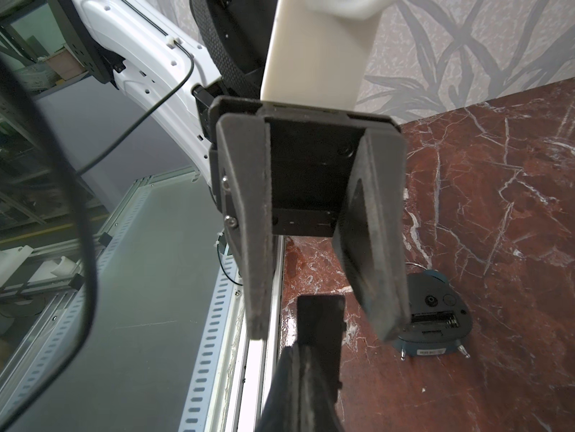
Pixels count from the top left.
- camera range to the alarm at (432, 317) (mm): 265
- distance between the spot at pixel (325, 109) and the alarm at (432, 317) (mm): 257
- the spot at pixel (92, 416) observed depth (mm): 382
